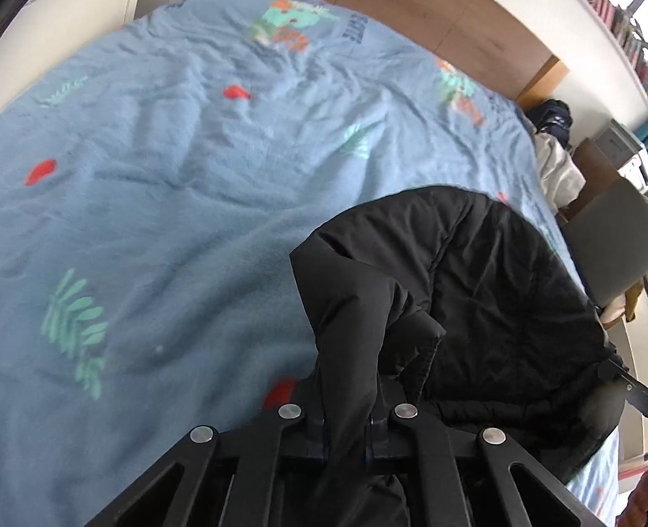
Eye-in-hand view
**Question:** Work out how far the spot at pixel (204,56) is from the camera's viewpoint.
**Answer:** 15.5in

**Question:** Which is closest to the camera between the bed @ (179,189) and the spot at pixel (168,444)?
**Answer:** The spot at pixel (168,444)

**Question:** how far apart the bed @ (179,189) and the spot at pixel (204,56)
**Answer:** 14.7in

